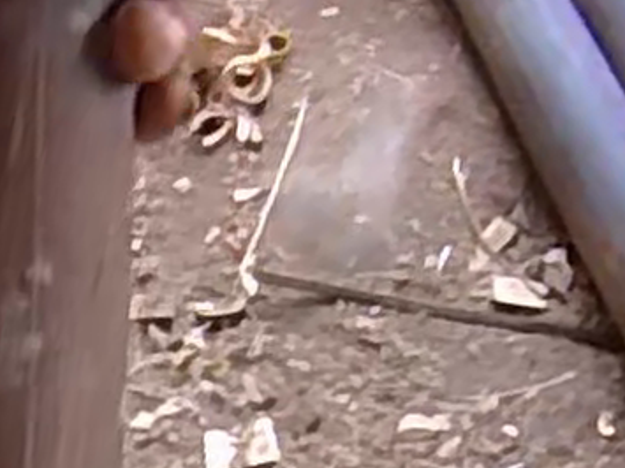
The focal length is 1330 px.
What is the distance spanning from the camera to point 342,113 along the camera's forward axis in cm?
60.8

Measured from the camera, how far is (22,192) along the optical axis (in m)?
0.288

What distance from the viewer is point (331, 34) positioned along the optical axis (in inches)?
25.54

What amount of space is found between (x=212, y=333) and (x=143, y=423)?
0.045 meters

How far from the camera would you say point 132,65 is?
0.292 metres

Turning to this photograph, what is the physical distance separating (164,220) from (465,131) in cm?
14.1

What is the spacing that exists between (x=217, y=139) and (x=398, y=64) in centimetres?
9.4

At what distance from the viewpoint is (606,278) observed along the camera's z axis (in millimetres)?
541

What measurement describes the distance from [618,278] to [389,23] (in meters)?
0.193

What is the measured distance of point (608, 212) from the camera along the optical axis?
546 millimetres

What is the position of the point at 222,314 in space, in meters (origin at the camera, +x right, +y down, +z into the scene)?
(-0.036, 0.032, 0.558)

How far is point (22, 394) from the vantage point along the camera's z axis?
0.975 feet

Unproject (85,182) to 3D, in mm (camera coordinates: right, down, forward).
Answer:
(-49, -11, 293)

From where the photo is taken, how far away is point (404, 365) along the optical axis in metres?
0.544

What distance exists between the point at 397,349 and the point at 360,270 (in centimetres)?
3.8

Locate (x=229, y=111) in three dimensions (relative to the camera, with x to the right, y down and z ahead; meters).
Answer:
(-0.038, -0.057, 0.620)

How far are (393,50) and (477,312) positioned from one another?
0.150 meters

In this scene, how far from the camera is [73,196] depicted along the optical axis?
0.959 ft
